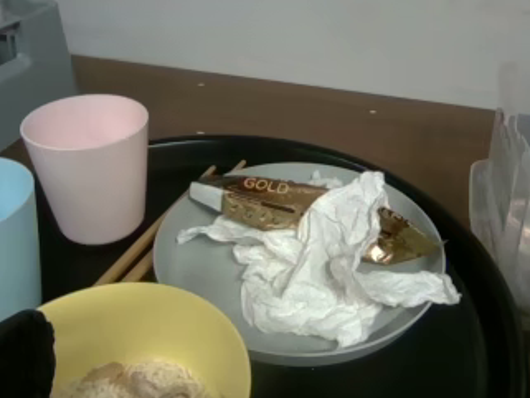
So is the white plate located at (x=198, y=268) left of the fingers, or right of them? Easy: left.
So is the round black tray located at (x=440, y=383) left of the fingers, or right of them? Easy: right.
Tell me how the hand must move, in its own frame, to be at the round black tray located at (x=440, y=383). The gripper should go 7.0 cm to the right, 16.1 cm down and 13.2 cm forward.
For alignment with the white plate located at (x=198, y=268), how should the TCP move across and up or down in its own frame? To line the gripper up with the white plate located at (x=198, y=268) in its own frame, it should move 7.1 cm to the left and 14.7 cm down.
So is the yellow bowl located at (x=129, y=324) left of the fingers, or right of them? Easy: left.
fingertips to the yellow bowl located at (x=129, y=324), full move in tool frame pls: In the end effector's own frame, reaching the yellow bowl located at (x=129, y=324) takes a move of 8.9 cm to the left, 12.2 cm down and 13.3 cm forward.
